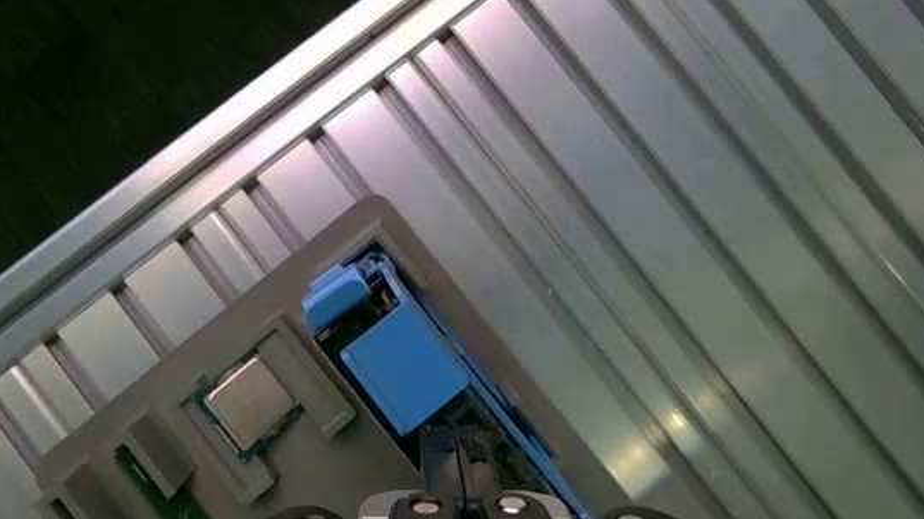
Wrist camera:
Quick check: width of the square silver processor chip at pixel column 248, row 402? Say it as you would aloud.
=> three centimetres
